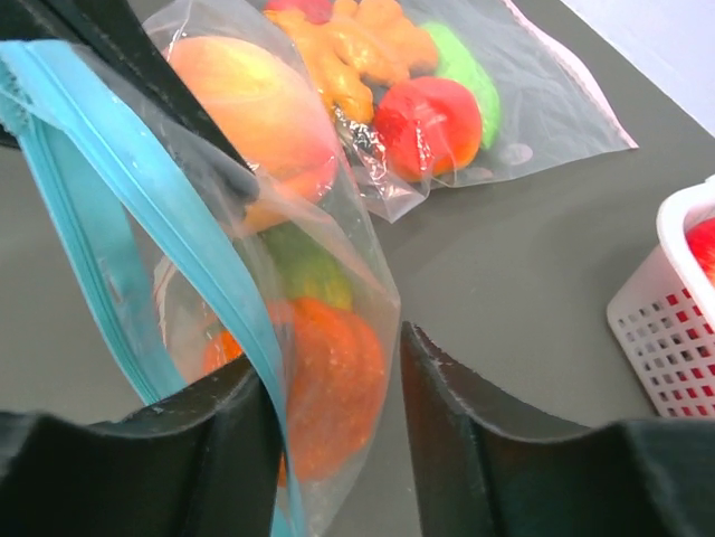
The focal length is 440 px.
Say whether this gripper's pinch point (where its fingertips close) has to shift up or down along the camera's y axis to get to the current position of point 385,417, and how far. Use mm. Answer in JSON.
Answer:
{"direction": "down", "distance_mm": 68}

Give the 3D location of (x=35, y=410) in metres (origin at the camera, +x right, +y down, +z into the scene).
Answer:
(-0.173, 0.074, 0.232)

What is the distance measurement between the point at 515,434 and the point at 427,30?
36.1 centimetres

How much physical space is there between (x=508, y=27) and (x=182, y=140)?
45.3cm

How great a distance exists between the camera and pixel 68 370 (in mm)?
243

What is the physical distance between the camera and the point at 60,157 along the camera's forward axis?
7.8 centimetres

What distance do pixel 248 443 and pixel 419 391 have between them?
0.043 metres

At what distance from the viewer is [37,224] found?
0.274 m

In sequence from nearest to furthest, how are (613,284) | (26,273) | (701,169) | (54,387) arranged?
(54,387)
(26,273)
(613,284)
(701,169)

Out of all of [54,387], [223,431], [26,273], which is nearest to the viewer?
[223,431]

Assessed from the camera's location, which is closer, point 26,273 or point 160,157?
point 160,157

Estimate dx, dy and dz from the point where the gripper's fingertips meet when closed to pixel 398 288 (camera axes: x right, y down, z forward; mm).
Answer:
(32, -9, 156)

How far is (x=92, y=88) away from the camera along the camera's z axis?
0.077 meters

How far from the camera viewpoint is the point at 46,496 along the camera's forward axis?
35 millimetres

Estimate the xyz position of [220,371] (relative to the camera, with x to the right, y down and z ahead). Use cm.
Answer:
(-3.1, 2.2, 9.8)

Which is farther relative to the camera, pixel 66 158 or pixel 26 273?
pixel 26 273

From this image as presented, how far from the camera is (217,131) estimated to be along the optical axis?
10.1cm

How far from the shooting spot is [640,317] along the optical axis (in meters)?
0.283

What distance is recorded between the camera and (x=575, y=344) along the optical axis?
0.314 metres

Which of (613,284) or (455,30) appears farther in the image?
(455,30)

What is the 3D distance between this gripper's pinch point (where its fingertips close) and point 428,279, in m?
0.173

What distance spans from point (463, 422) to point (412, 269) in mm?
245

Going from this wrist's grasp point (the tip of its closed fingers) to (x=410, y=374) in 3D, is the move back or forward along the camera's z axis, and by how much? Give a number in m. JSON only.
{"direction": "back", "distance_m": 0.025}

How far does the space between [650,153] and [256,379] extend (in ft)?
1.524

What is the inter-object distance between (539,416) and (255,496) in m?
0.060

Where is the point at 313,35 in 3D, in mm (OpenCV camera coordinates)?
(-31, -165, 304)

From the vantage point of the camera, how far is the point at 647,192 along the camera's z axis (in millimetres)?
394
